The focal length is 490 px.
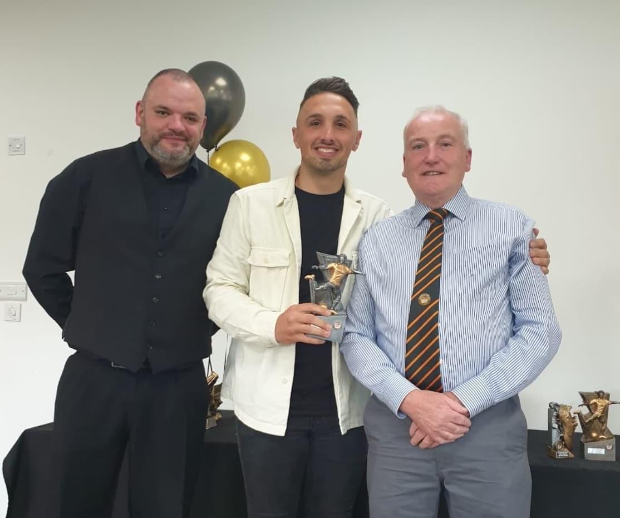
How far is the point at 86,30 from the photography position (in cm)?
297

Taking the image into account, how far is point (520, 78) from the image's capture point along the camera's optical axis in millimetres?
2547

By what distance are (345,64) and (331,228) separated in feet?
4.84

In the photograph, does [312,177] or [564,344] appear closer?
[312,177]

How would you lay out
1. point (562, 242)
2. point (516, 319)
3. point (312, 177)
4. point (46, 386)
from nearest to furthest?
point (516, 319) < point (312, 177) < point (562, 242) < point (46, 386)

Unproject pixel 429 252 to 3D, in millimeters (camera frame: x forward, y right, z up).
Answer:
(1412, 344, 19)

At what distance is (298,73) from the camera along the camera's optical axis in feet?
9.07

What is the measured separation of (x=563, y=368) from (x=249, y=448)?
1.81 m

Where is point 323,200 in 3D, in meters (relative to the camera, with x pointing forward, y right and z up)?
(1.65, 0.05, 0.20)

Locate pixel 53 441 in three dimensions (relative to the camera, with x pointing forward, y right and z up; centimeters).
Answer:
(164, -85, -61)

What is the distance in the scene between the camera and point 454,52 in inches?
103

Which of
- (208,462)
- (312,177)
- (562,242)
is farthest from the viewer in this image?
(562,242)

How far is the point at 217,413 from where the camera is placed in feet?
7.72

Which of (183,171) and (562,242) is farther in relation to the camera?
(562,242)

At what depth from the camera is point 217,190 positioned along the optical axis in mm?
1790

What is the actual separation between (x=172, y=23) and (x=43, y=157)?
3.73ft

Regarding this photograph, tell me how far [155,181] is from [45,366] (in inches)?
75.6

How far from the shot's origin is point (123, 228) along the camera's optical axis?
164cm

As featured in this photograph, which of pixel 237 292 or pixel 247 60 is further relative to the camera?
pixel 247 60

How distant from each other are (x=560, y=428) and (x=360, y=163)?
5.23 ft

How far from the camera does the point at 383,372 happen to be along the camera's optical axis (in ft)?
4.38

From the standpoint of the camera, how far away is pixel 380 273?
57.0 inches

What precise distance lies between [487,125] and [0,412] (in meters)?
3.36
